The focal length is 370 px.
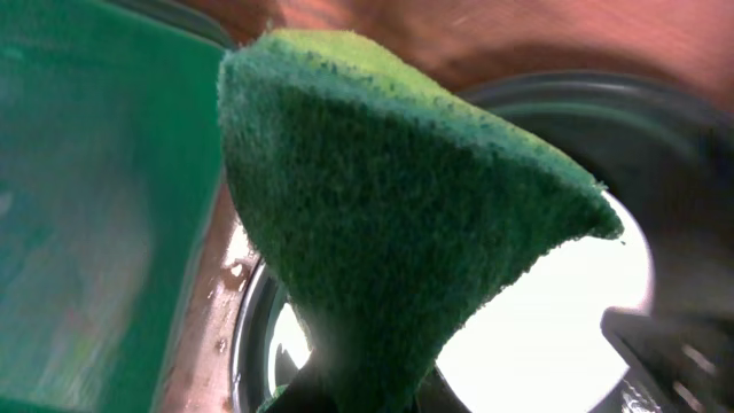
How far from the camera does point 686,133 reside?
8.34 inches

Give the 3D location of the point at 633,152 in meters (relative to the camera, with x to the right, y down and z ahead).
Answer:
(0.153, -0.032, 0.214)

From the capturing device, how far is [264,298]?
214 millimetres

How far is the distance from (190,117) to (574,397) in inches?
11.65

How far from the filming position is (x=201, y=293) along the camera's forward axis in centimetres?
21.3

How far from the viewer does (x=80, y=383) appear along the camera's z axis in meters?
0.221

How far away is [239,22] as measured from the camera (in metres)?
0.178

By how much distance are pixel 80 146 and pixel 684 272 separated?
1.188 feet

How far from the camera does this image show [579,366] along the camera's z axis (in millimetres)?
247

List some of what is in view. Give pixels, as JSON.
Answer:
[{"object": "green scouring sponge", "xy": [390, 218]}]

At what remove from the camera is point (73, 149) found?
18.4cm

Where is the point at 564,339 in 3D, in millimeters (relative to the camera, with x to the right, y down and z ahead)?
(128, 86, 242)

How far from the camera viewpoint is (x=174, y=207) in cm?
19.8

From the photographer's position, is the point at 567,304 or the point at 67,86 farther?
the point at 567,304

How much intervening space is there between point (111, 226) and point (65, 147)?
4.5cm

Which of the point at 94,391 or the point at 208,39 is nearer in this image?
the point at 208,39

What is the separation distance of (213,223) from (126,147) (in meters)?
0.057
